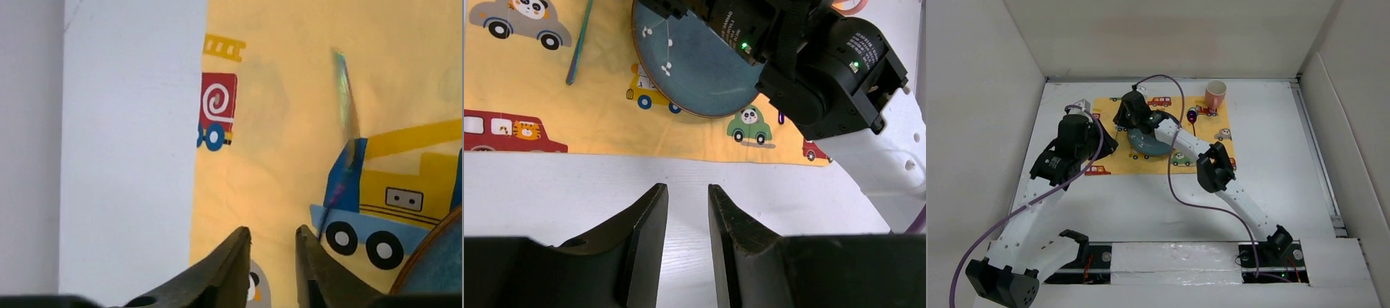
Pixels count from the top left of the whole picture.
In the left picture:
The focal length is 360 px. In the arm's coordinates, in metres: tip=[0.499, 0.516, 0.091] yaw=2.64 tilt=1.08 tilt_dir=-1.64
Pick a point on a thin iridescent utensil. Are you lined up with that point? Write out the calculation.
Thin iridescent utensil: at (344, 105)
Going straight down, the gripper lands at: (329, 229)
Gap right in the picture ≈ 0.013 m
Gap up in the picture ≈ 0.061 m
Picture right, in the arm's axes = (cos(yaw), sin(yaw)) = (cos(2.64), sin(2.64)) = (-0.877, 0.481)
Picture up, in the arm's axes = (-sin(yaw), cos(yaw)) = (-0.481, -0.877)
Move = gap right · picture right + gap up · picture up = 0.013 · (-0.877, 0.481) + 0.061 · (-0.481, -0.877) = (-0.041, -0.047) m
Goal = tip + move = (0.499, 0.516) + (-0.041, -0.047) = (0.458, 0.469) m
Distance to move = √((-0.041)² + (-0.047)²) = 0.062 m
Lined up (within 0.02 m)? 0.062 ≥ 0.02, so no
